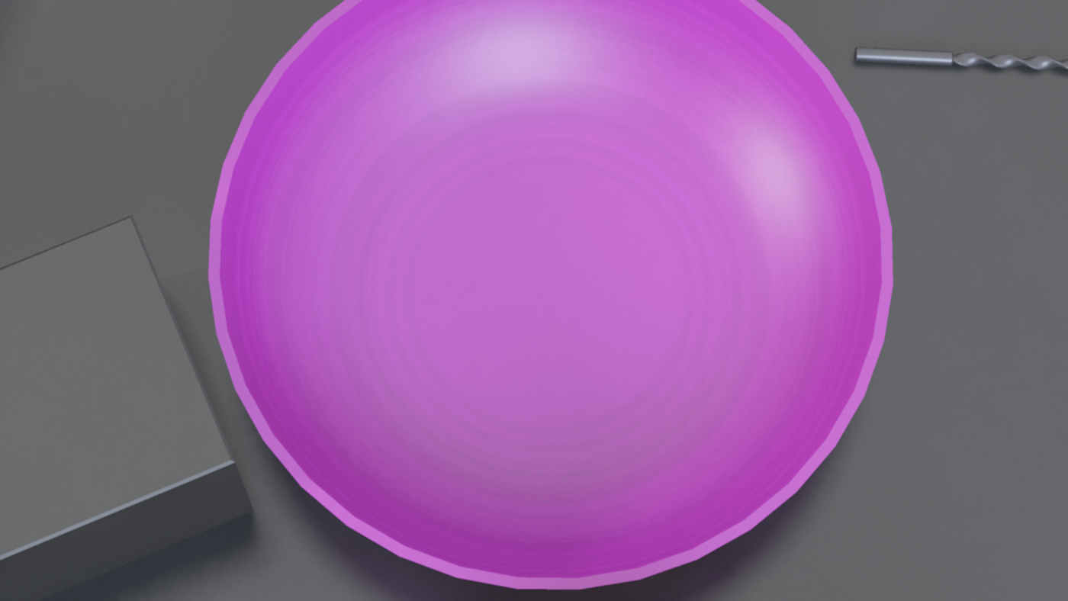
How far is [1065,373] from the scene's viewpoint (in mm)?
885

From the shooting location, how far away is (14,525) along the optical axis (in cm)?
80.9

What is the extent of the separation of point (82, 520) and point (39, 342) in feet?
0.162

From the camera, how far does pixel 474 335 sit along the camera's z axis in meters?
0.883

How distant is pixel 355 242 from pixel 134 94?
3.18 inches

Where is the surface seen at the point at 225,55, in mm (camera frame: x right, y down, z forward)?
(-90, -71, 910)

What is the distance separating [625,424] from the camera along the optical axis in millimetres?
876

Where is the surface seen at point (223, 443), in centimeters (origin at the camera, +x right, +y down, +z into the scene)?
(-8.1, 3.7, 81.5)

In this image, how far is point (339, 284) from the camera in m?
0.881

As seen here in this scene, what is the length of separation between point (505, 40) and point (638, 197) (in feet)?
0.192

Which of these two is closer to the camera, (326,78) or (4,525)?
(4,525)

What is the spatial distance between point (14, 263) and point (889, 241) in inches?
9.24

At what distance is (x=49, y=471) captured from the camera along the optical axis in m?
0.813

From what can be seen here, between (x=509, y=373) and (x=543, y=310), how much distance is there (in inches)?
0.81

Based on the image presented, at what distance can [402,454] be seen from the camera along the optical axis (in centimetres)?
86.6

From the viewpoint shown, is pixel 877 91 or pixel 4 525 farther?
pixel 877 91

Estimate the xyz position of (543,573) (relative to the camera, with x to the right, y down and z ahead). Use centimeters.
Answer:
(0.3, 7.2, 83.0)

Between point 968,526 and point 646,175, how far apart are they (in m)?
0.135

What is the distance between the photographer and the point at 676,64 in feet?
2.919

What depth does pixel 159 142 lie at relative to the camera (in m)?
0.903
